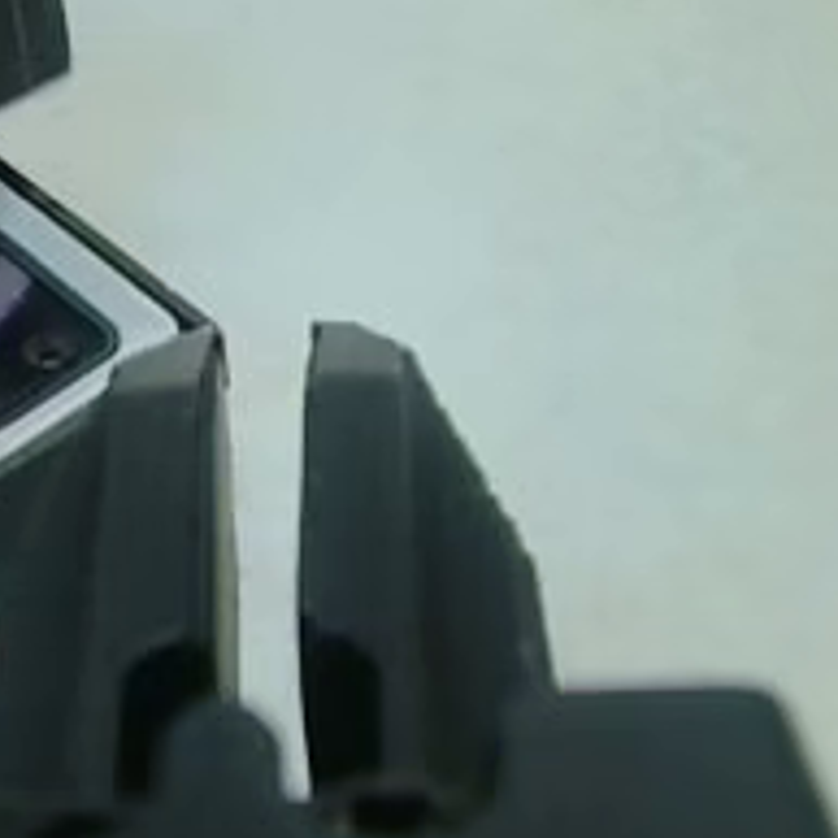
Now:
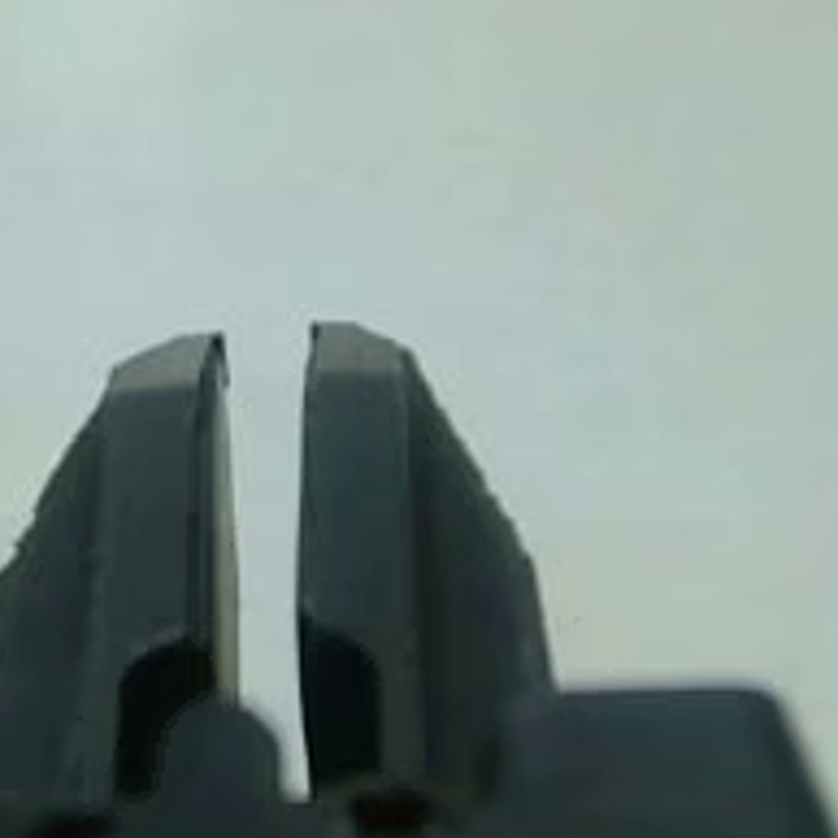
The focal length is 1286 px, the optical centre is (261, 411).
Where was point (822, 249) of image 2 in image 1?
out of view
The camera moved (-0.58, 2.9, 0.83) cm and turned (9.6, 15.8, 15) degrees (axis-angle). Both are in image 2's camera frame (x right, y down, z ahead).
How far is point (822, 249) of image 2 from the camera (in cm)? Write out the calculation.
Same point in image 1: out of view, so can't triangulate
Depth by eye ≈ 23.3 cm
